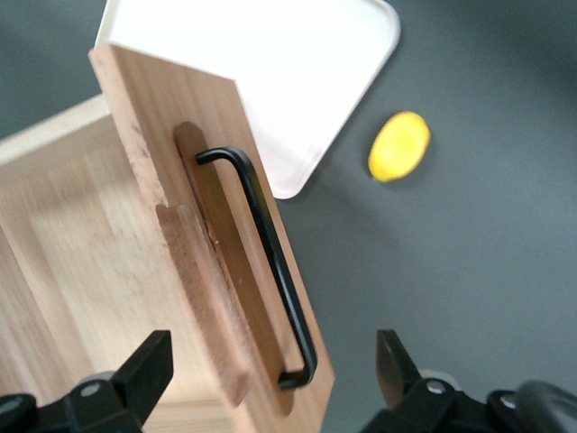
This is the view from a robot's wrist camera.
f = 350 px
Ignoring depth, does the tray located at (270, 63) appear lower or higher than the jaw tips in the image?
Higher

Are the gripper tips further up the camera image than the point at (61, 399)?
Yes

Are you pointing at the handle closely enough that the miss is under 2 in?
Yes

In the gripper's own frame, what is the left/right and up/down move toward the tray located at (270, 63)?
Left: 0.8 in and up: 8.3 in

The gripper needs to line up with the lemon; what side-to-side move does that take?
Right: 5.0 in

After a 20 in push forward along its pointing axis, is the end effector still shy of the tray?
No

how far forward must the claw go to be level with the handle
2.0 in

